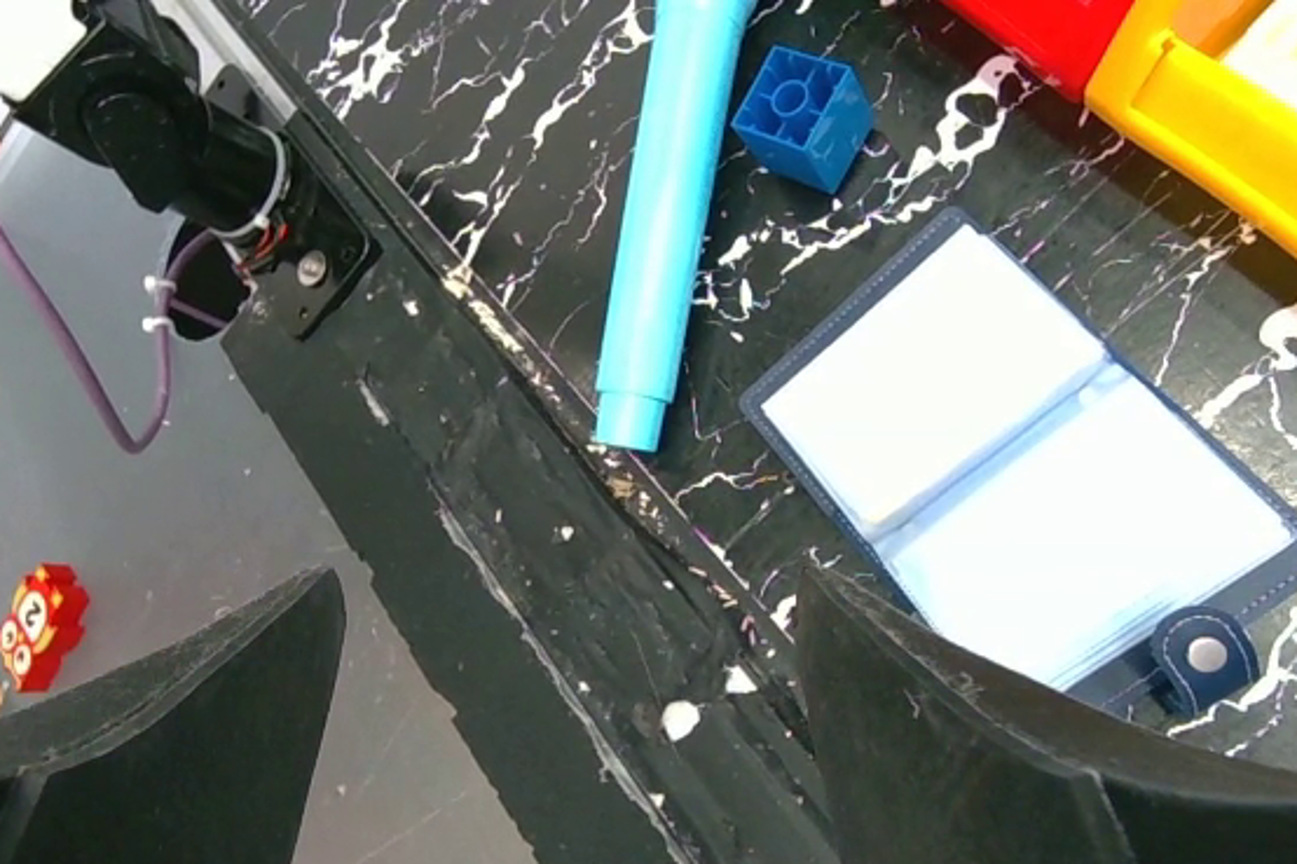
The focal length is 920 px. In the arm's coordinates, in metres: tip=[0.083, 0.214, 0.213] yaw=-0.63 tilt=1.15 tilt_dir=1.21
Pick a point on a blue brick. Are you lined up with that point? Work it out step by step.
Blue brick: pixel (804, 118)
Where the gripper would land, going straight down: (874, 630)
Error right in the picture: about -0.002 m
Error up in the picture: about 0.176 m
Picture right, in the arm's axes = (cos(yaw), sin(yaw)) = (cos(-0.63), sin(-0.63)) = (0.808, -0.589)
Picture up, in the arm's axes = (-sin(yaw), cos(yaw)) = (0.589, 0.808)
Move = error right * picture right + error up * picture up = -0.002 * (0.808, -0.589) + 0.176 * (0.589, 0.808) = (0.102, 0.143) m
Goal = tip + move = (0.083, 0.214) + (0.102, 0.143) = (0.185, 0.357) m
Distance to move = sqrt(0.102^2 + 0.143^2) = 0.176 m
Lined up (within 0.02 m)? 0.176 >= 0.02, so no
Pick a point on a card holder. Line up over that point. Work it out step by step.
Card holder: pixel (1038, 504)
Where the gripper would land, going straight down: (874, 630)
Error right in the picture: about 0.057 m
Error up in the picture: about 0.038 m
Picture right, in the arm's axes = (cos(yaw), sin(yaw)) = (cos(-0.63), sin(-0.63)) = (0.808, -0.589)
Picture up, in the arm's axes = (-sin(yaw), cos(yaw)) = (0.589, 0.808)
Move = error right * picture right + error up * picture up = 0.057 * (0.808, -0.589) + 0.038 * (0.589, 0.808) = (0.068, -0.003) m
Goal = tip + move = (0.083, 0.214) + (0.068, -0.003) = (0.151, 0.211) m
Distance to move = sqrt(0.068^2 + (-0.003)^2) = 0.068 m
Lined up to begin with (within 0.02 m)? 0.068 >= 0.02, so no
